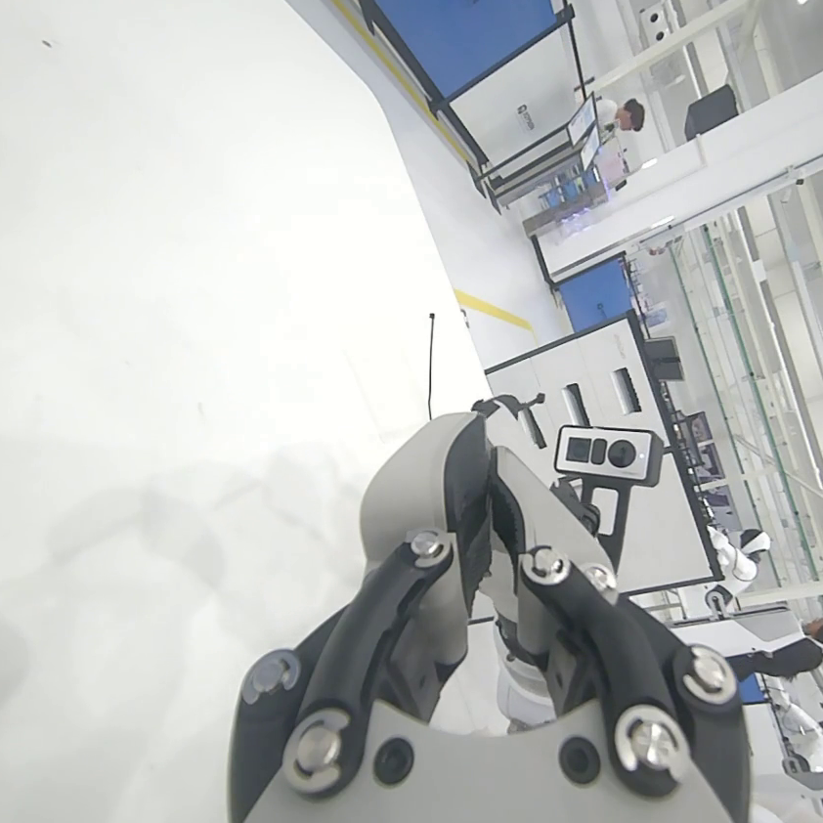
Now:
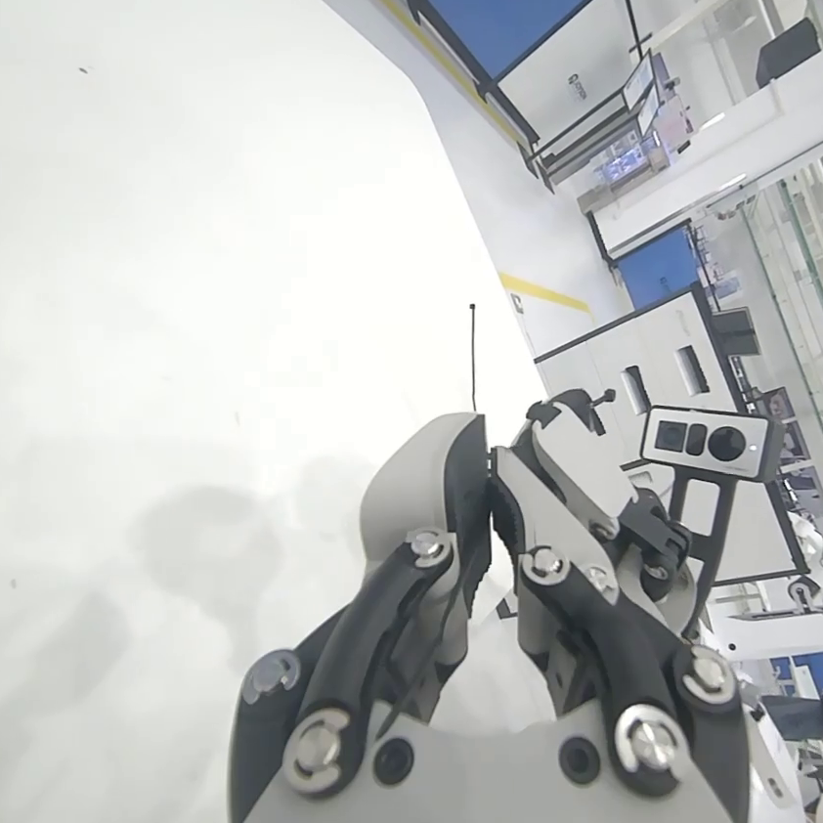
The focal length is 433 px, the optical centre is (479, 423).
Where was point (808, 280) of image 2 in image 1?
[725, 316]
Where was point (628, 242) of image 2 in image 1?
[569, 268]
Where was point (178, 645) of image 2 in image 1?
[143, 639]
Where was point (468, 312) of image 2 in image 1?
[427, 321]
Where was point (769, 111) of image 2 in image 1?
[695, 163]
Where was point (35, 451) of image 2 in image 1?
[1, 435]
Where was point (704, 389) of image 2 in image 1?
[636, 409]
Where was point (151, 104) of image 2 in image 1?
[126, 91]
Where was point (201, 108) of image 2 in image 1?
[177, 101]
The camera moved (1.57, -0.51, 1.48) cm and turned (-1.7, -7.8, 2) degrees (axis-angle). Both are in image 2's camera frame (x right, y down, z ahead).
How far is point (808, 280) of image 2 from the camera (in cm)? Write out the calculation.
Match in image 1: (725, 316)
Lens distortion: small
Corrected for the turn = (725, 316) rotated by (1.7, 7.8, -2) degrees = (808, 281)
Disparity in y = 281 - 280 = 1 px, too small to triangulate
Depth by eye ~ 346.6 cm
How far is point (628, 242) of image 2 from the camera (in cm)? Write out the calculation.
Match in image 1: (569, 268)
Lens distortion: small
Corrected for the turn = (569, 268) rotated by (1.7, 7.8, -2) degrees = (628, 243)
Disparity in y = 243 - 242 = 1 px, too small to triangulate
Depth by eye ~ 296.5 cm
